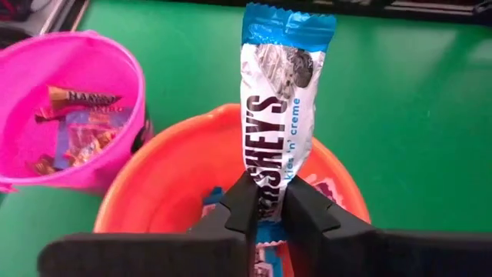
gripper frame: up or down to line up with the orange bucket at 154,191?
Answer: Shift down.
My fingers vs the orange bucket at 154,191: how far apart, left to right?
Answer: Close to 7.9 centimeters to the left.
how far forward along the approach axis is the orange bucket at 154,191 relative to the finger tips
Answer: 6.1 centimeters ahead.
